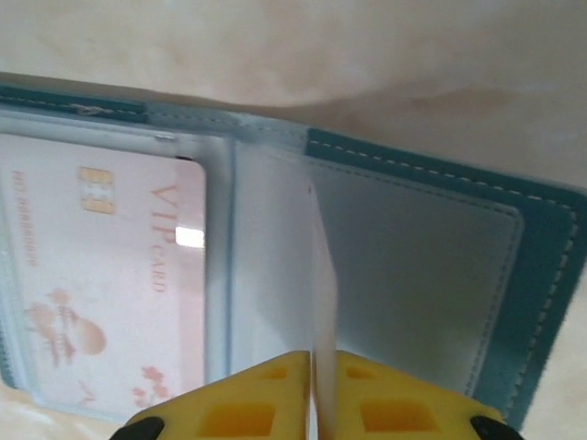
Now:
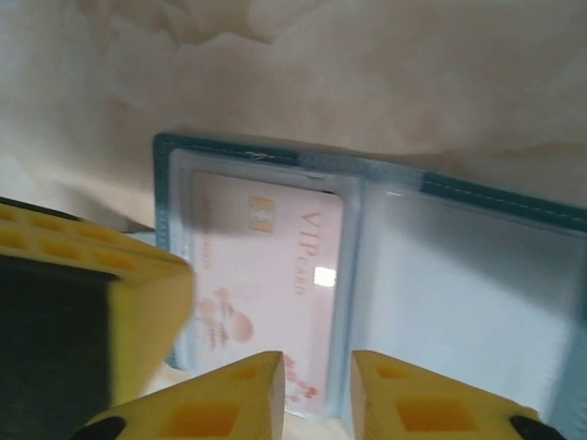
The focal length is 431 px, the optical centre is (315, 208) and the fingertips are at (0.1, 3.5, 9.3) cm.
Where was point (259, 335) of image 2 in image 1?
[113, 345]
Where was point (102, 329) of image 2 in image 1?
out of view
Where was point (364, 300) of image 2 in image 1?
[245, 294]
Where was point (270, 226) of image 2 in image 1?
[110, 206]
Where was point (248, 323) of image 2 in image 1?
[98, 331]
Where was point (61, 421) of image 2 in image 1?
out of view
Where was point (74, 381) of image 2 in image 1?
out of view
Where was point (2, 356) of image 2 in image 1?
out of view
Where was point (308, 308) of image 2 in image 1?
[172, 308]
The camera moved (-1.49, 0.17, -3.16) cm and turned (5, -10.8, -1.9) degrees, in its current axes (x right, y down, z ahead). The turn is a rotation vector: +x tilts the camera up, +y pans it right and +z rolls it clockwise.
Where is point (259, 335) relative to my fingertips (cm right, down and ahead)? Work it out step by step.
Same point in image 1: (113, 345)
Lens distortion: small
Corrected for the turn = (113, 345) rotated by (-5, 10.8, 1.9) degrees = (196, 371)
Parallax in x = 196 − 259 = -63 px
Pixels from centre = 196 − 315 = -119 px
Depth = (focal length × move right − pixels from centre × move ahead) / parallax = (431 × (-1.49) − (-119) × (-3.16)) / (-63) = (-642.19 − 376.04) / (-63) = -1018.23 / (-63) = 16.2 cm
Right of the camera = (x − centre x) × depth / focal length = (259 − 315) × 16.2 / 431 = -2.1 cm
Down from the camera = (y − centre y) × depth / focal length = (335 − 208) × 16.2 / 431 = 4.8 cm
From the fingertips = (right, down, depth) − fingertips = (-2.1, 4.8, 16.2) − (0.1, 3.5, 9.3) = (-2.2, 1.3, 6.9) cm
Between the fingers? no
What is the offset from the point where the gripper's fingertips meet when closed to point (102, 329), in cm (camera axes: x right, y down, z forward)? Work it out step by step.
Same point in image 1: out of view, so can't triangulate
Depth by eye ≈ 9.0 cm
Right of the camera = (x − centre x) × depth / focal length = (102 − 315) × 9.0 / 431 = -4.4 cm
Down from the camera = (y − centre y) × depth / focal length = (329 − 208) × 9.0 / 431 = 2.5 cm
From the fingertips = (right, down, depth) − fingertips = (-4.4, 2.5, 9.0) − (0.1, 3.5, 9.3) = (-4.5, -1.0, -0.3) cm
Between the fingers? maybe
